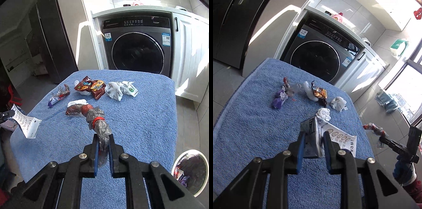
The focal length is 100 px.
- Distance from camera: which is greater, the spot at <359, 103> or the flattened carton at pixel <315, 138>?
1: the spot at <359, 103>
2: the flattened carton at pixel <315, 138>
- 1: the spot at <359, 103>
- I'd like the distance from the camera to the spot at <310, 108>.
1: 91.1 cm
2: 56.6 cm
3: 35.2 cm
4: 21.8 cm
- 3: 35.2 cm
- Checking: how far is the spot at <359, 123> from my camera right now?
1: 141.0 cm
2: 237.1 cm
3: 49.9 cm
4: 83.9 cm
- 3: 49.9 cm
